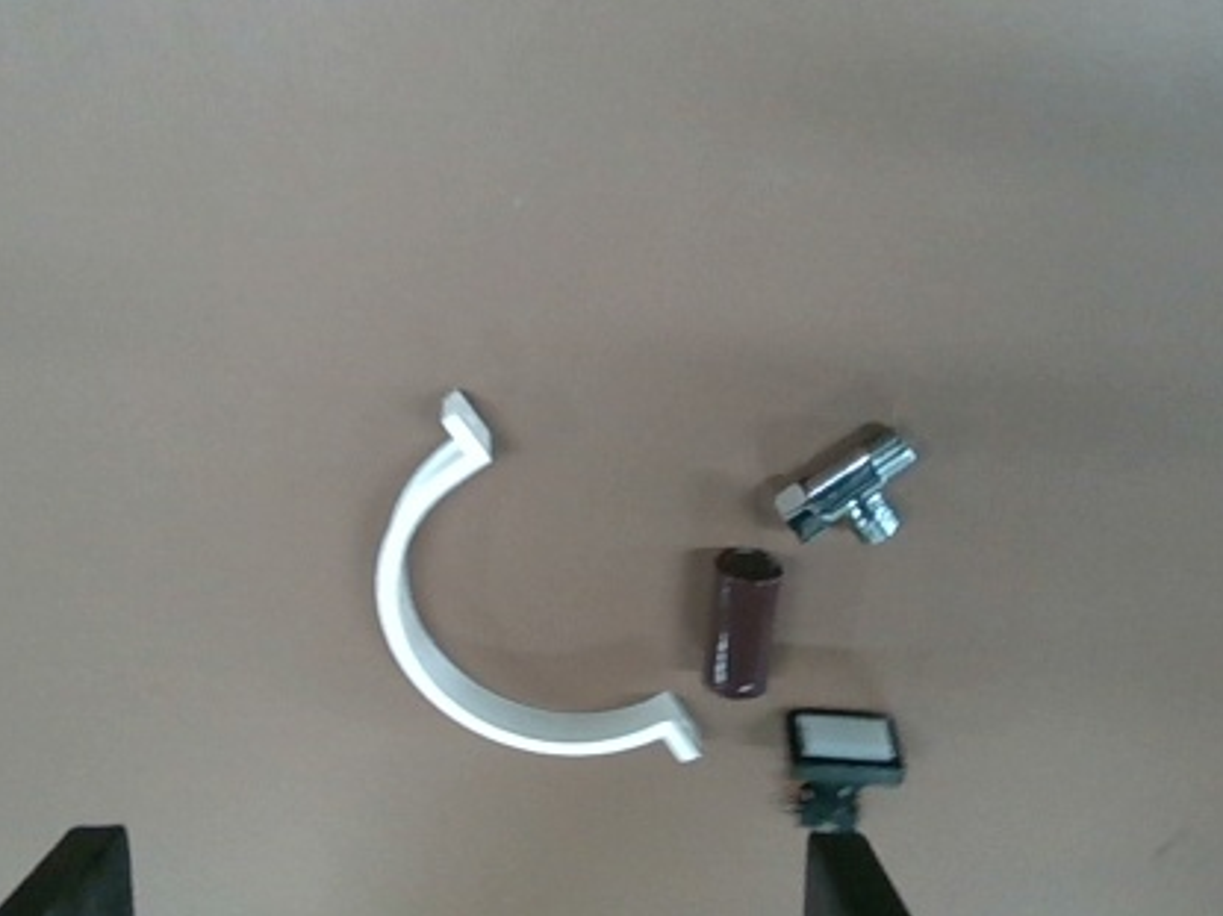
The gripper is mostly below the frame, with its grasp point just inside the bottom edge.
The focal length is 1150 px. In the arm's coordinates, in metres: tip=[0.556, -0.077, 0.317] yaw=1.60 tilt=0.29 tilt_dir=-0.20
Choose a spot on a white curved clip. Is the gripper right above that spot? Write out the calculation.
White curved clip: at (526, 728)
Going straight down, the gripper lands at: (565, 324)
Error right in the image ≈ -0.021 m
Error up in the image ≈ -0.188 m
Image right, in the arm's axes = (cos(yaw), sin(yaw)) = (cos(1.60), sin(1.60)) = (-0.029, 1.000)
Image up, in the arm's axes = (-sin(yaw), cos(yaw)) = (-1.000, -0.029)
Move = error right × image right + error up × image up = -0.021 × (-0.029, 1.000) + (-0.188) × (-1.000, -0.029) = (0.189, -0.016) m
New position = tip + move = (0.556, -0.077) + (0.189, -0.016) = (0.745, -0.093) m
Length of the move = √(0.189² + (-0.016)²) = 0.190 m
Lined up (within 0.02 m)? 0.190 ≥ 0.02, so no
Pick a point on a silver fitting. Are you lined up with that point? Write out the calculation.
Silver fitting: at (841, 493)
Going straight down, the gripper lands at: (565, 324)
Error right in the image ≈ 0.113 m
Error up in the image ≈ -0.068 m
Image right, in the arm's axes = (cos(yaw), sin(yaw)) = (cos(1.60), sin(1.60)) = (-0.029, 1.000)
Image up, in the arm's axes = (-sin(yaw), cos(yaw)) = (-1.000, -0.029)
Move = error right × image right + error up × image up = 0.113 × (-0.029, 1.000) + (-0.068) × (-1.000, -0.029) = (0.065, 0.115) m
New position = tip + move = (0.556, -0.077) + (0.065, 0.115) = (0.621, 0.038) m
Length of the move = √(0.065² + 0.115²) = 0.132 m
Lined up (within 0.02 m)? 0.132 ≥ 0.02, so no
